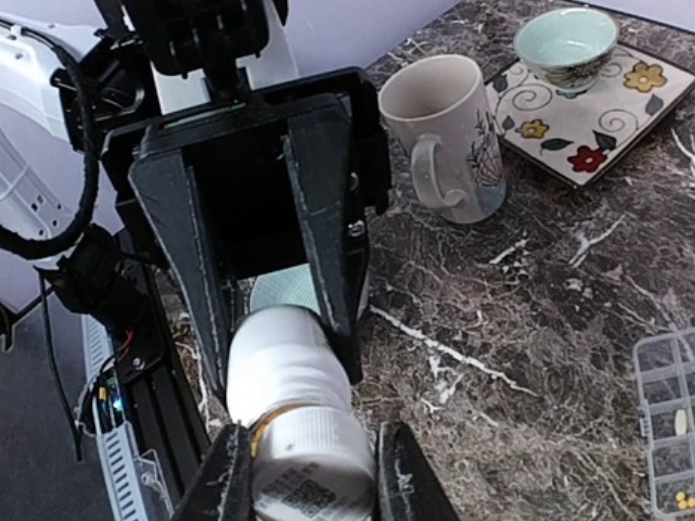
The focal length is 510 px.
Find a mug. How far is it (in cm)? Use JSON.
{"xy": [450, 152], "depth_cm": 40.1}
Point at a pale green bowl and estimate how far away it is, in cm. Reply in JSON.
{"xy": [566, 45], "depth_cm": 51.2}
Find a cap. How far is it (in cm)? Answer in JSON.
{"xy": [314, 465], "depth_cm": 8.3}
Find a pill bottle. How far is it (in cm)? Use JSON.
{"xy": [287, 383], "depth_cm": 10.1}
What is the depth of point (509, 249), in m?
0.426
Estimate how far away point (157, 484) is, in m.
0.401
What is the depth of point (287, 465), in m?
0.083
